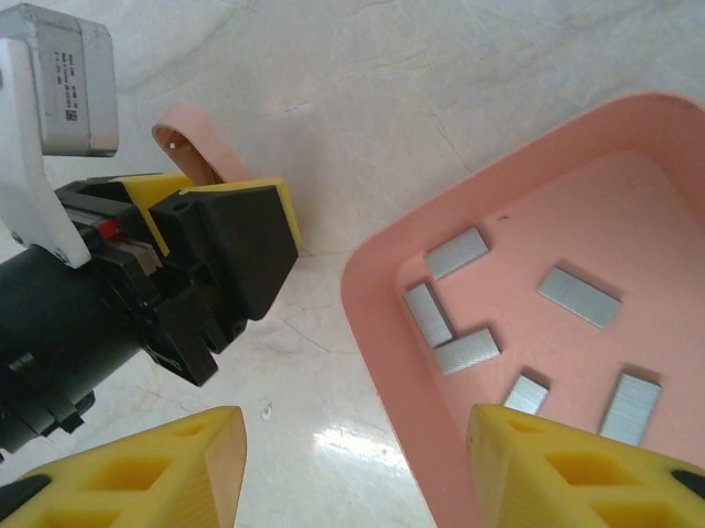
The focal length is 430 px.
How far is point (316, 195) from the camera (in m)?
0.227
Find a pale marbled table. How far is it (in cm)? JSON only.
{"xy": [332, 89], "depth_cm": 22.3}
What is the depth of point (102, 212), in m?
0.157
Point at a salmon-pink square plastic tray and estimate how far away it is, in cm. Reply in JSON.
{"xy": [380, 319], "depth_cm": 18.4}
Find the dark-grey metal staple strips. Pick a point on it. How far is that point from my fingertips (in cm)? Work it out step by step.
Where the fingertips would meet: at (354, 428), depth ≈ 9.3 cm
Dark-grey metal staple strips: at (468, 350), depth ≈ 18.4 cm
Forward = object depth − fingertip depth = 18.4 − 9.3 = 9.1 cm
Right of the fingertips ≈ 5.0 cm
Down from the fingertips ≈ 0.1 cm
Total distance = √(forward² + right² + down²) = √(9.1² + 5.0² + 0.1²) = 10.4 cm
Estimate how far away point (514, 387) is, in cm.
17.7
